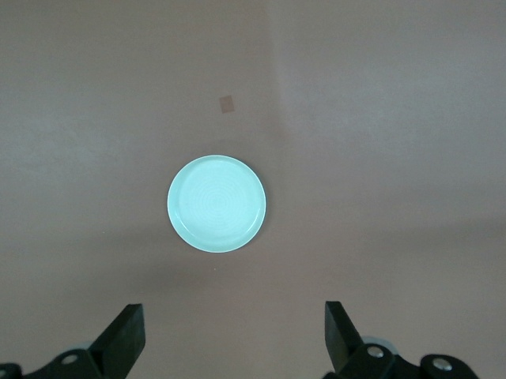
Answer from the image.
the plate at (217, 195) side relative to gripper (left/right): Left
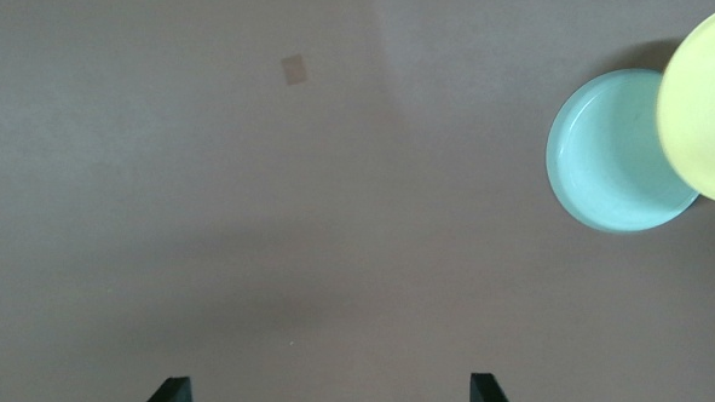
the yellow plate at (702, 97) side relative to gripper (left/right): Right
